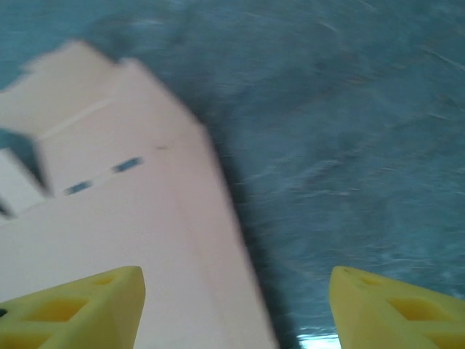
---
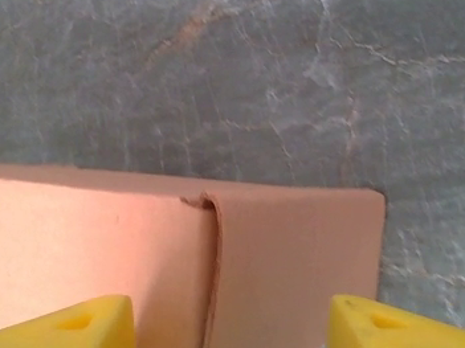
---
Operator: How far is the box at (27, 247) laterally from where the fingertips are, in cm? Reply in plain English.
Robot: Lining my fingers up with the box at (27, 247) takes a sideways move of 4.7 centimetres to the left.
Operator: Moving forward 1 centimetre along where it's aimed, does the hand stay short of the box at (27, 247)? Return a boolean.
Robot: True
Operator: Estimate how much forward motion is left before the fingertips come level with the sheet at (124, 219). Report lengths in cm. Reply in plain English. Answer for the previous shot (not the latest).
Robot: The fingertips would come level with the sheet at (124, 219) after a forward move of 8.6 centimetres.
